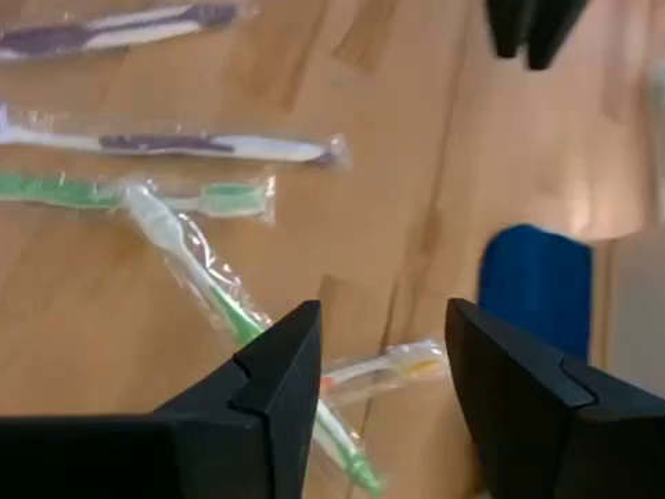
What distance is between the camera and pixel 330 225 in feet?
0.830

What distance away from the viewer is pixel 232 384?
0.066 m

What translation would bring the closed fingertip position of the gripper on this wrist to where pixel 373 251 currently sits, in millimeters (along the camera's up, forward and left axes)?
(16, 151, -9)

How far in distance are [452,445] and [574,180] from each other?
218mm

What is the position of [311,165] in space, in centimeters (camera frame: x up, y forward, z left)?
(4.7, 25.5, 1.2)

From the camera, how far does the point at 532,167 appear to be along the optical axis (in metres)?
0.322

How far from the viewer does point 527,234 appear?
1.002 feet

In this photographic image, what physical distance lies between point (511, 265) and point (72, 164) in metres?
0.258

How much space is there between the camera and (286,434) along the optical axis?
71 mm

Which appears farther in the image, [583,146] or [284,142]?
[583,146]

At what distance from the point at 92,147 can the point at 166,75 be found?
54 mm

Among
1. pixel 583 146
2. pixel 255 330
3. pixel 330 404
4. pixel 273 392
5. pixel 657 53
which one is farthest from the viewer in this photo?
pixel 657 53

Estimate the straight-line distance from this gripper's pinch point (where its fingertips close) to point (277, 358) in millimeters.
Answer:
42

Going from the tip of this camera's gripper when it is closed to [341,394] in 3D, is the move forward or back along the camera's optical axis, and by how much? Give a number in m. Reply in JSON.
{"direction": "forward", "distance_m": 0.128}

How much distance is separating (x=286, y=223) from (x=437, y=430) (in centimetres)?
14.5

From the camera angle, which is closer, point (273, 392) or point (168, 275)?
point (273, 392)

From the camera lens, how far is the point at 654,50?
413 millimetres

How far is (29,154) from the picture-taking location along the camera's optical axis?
20.2 cm

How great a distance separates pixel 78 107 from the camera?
213 millimetres

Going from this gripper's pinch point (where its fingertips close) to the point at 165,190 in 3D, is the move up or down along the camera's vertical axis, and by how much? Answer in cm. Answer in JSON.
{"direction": "up", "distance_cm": 4.6}

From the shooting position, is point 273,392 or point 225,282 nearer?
point 273,392

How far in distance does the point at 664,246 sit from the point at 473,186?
0.451ft

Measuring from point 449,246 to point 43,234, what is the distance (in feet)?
0.707

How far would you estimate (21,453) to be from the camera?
3.5 cm

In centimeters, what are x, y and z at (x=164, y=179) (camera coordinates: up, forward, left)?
(3.4, 22.2, 8.2)

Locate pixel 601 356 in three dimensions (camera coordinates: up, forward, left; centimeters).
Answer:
(-7.7, 31.5, -19.3)

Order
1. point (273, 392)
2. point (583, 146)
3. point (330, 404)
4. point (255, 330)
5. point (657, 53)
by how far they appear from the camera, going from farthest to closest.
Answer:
1. point (657, 53)
2. point (583, 146)
3. point (330, 404)
4. point (255, 330)
5. point (273, 392)
